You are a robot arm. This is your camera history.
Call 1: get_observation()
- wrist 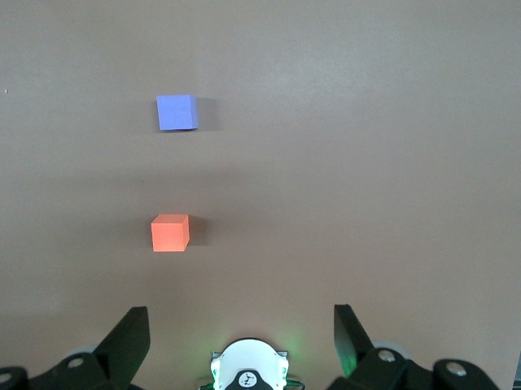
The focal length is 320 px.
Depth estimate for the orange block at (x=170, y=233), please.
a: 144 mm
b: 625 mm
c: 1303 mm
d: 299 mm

b

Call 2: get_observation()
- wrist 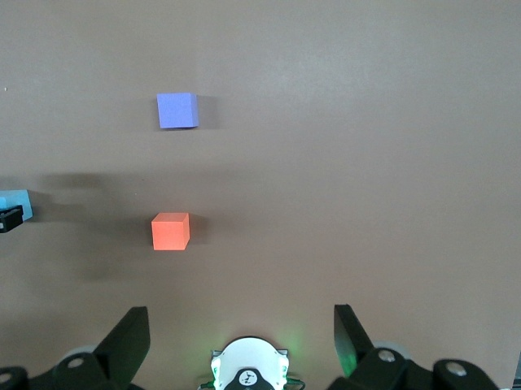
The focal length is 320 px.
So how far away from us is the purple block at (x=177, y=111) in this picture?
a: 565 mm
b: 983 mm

a

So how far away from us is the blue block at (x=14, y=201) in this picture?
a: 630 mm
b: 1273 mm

a

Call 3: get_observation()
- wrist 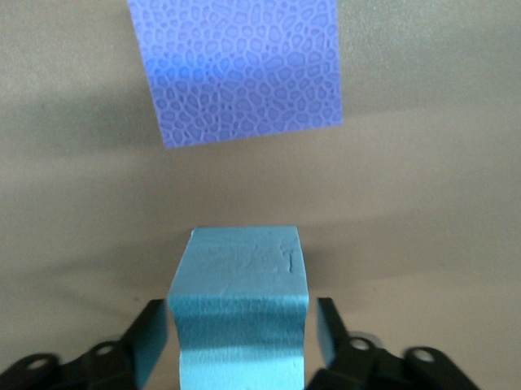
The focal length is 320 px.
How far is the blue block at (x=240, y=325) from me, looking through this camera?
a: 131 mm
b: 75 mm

a

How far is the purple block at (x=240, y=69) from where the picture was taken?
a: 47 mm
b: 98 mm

b

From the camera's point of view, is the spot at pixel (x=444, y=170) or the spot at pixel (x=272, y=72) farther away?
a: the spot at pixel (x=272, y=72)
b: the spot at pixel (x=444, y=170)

b

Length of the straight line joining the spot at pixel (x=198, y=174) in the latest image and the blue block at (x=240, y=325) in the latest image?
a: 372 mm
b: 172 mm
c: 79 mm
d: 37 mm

c

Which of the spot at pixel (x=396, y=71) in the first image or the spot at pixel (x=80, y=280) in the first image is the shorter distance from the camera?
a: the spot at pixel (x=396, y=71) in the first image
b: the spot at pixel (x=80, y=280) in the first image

a

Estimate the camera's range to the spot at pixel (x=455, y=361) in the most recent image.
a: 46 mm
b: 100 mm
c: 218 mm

c

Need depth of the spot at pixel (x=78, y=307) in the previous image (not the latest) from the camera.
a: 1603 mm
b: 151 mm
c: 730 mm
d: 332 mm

c

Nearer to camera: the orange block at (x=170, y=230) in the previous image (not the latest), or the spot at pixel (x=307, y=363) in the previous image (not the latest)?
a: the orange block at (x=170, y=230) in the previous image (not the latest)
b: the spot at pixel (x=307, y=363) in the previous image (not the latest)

a

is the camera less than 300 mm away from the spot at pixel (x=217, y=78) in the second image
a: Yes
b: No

b

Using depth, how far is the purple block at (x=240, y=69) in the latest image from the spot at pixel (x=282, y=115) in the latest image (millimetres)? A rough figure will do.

20 mm.

